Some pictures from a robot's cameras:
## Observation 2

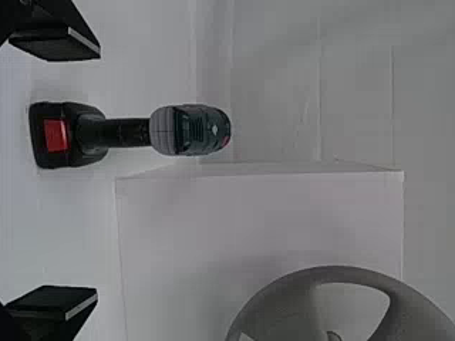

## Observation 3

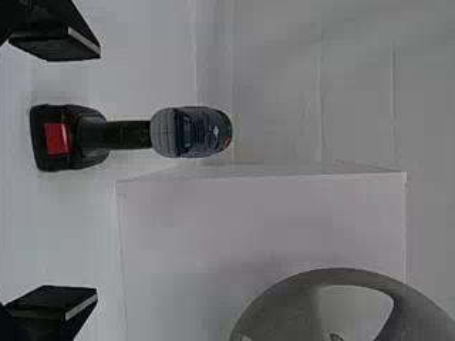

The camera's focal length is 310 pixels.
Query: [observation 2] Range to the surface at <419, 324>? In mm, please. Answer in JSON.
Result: {"answer_mm": 294}
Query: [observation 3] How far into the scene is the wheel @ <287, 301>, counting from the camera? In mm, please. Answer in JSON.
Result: {"answer_mm": 330}
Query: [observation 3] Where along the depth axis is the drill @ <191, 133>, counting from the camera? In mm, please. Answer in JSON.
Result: {"answer_mm": 260}
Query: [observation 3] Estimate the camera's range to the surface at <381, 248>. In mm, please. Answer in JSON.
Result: {"answer_mm": 407}
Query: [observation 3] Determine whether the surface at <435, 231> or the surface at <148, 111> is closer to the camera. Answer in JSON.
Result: {"answer": "surface at <148, 111>"}
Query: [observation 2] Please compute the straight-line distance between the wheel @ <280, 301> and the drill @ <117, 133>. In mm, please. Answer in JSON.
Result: {"answer_mm": 247}
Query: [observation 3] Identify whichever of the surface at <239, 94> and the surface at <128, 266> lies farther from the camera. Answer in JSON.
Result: {"answer": "surface at <239, 94>"}
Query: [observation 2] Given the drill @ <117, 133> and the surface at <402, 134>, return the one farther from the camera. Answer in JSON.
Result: {"answer": "surface at <402, 134>"}
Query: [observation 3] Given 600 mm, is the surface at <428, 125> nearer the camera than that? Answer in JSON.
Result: {"answer": false}
